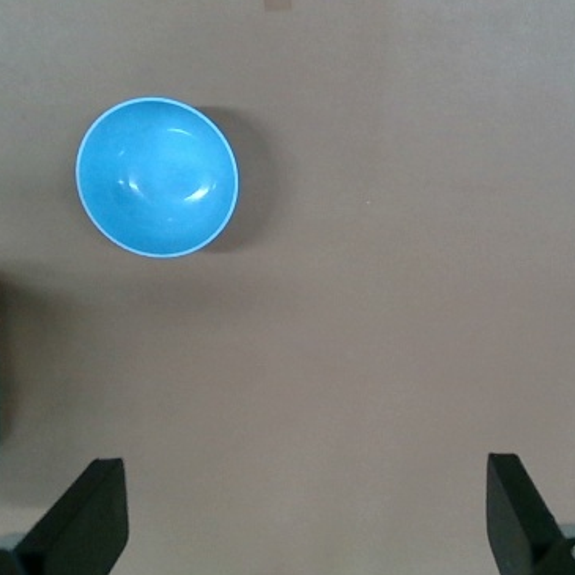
### Vertical misalignment, gripper frame, to the sky-blue bowl at pixel (156, 166): how much and which way, in mm? A rough figure will do. Return JSON. Use signs: + is down.
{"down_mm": -92}

### What forward distance along the gripper's pointing direction separates the fingertips from the sky-blue bowl at pixel (156, 166), in mm? A rough figure will do. Return JSON.
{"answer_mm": 394}

### How far to the left or right of where the gripper is pointing is the sky-blue bowl at pixel (156, 166), in mm? A rough figure will do. Return JSON. Count right as positive.
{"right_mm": -163}

